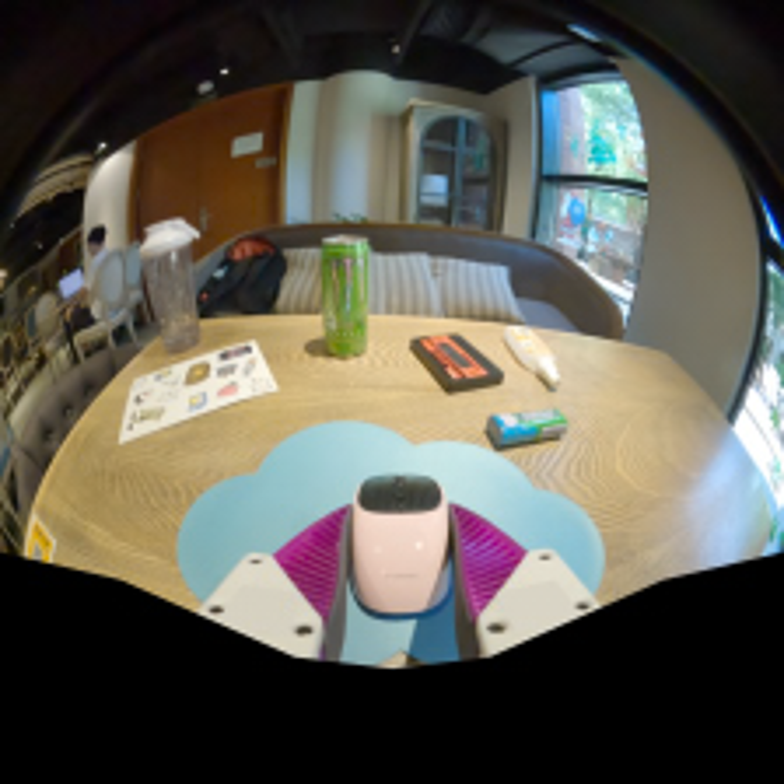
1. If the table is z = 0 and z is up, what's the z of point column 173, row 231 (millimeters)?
About 198 mm.
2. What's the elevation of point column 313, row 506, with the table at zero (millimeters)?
About 0 mm.
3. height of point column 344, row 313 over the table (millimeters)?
About 61 mm.
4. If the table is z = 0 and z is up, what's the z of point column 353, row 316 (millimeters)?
About 56 mm.
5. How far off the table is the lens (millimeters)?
About 194 mm.
